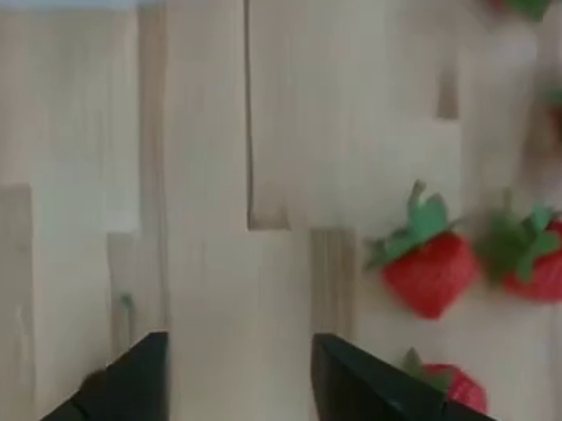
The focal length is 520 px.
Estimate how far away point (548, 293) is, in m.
0.188
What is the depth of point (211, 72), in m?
0.210
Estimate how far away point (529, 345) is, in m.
0.210
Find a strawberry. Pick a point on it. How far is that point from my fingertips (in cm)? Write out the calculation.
Where the fingertips would meet: at (255, 355), depth ≈ 10.9 cm
Strawberry: at (423, 255), depth ≈ 18.5 cm
Ahead = object depth - fingertip depth = 18.5 - 10.9 = 7.6 cm
Right of the fingertips ≈ 6.7 cm
Down from the fingertips ≈ -2.3 cm
Distance = √(ahead² + right² + down²) = √(7.6² + 6.7² + (-2.3)²) = 10.4 cm
